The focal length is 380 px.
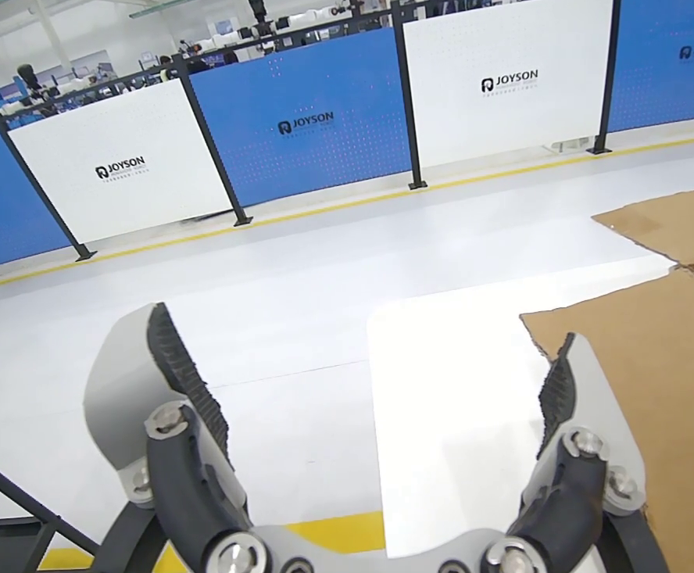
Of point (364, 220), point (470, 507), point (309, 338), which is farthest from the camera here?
point (364, 220)

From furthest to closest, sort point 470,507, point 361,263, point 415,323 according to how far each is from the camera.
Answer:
1. point 361,263
2. point 415,323
3. point 470,507

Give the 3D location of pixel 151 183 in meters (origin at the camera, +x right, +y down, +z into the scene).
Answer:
(-1.463, -0.769, 2.926)

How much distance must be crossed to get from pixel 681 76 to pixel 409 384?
351.7 centimetres

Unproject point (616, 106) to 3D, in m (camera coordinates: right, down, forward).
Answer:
(1.953, -1.318, 2.623)

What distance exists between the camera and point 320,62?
2.537 meters

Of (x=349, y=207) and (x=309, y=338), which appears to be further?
(x=349, y=207)

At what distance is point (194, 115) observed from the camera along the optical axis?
269.3 cm

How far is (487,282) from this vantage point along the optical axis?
170.6 centimetres

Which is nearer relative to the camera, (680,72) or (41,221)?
(680,72)

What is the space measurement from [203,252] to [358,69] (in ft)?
5.264

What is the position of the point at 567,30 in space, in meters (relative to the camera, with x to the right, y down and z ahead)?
(1.431, -1.681, 2.396)

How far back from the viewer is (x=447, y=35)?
244.0 centimetres

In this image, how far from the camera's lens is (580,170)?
2.627m

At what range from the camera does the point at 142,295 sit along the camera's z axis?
2.301m

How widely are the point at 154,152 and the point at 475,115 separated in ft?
7.584

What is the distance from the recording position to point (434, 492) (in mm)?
306

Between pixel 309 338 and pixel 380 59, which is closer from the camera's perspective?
pixel 309 338

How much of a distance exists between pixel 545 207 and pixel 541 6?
1291 mm

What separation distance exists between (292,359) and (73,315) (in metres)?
1.586

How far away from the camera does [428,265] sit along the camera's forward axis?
1943 millimetres

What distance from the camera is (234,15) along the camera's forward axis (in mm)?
6118

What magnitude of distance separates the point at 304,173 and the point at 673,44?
2.735 metres
